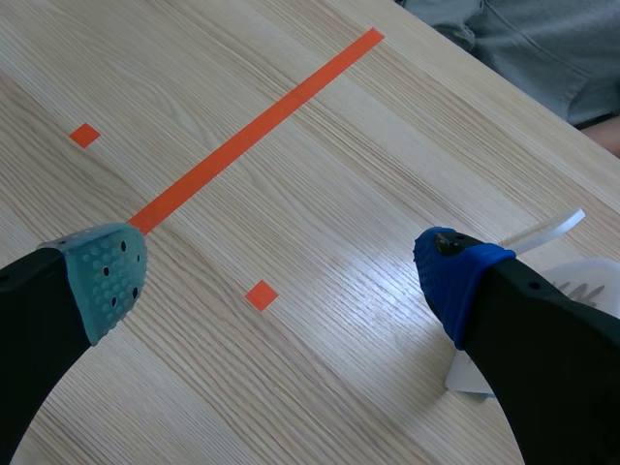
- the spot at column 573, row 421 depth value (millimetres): 66
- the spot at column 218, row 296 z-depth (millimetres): 310
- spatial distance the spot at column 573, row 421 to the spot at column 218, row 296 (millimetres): 275
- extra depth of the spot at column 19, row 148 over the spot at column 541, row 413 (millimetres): 252
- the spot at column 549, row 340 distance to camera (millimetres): 70
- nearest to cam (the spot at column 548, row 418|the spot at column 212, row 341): spot at column 548, row 418
